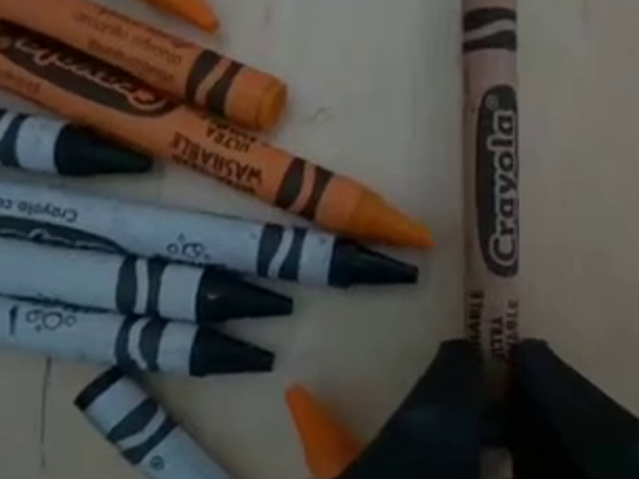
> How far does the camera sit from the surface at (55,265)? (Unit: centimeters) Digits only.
11
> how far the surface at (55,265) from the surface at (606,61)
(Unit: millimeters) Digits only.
91
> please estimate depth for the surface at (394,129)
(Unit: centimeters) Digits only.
11
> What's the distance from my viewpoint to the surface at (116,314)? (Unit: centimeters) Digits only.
11
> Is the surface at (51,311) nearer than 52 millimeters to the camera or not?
no
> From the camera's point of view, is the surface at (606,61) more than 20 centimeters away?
no
